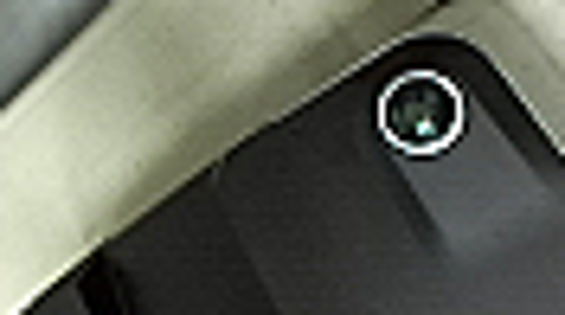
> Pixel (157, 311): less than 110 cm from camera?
yep
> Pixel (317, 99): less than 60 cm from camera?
yep
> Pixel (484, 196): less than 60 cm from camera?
yep
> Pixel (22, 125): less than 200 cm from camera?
yep
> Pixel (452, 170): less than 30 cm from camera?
nope
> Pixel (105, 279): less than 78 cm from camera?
yep
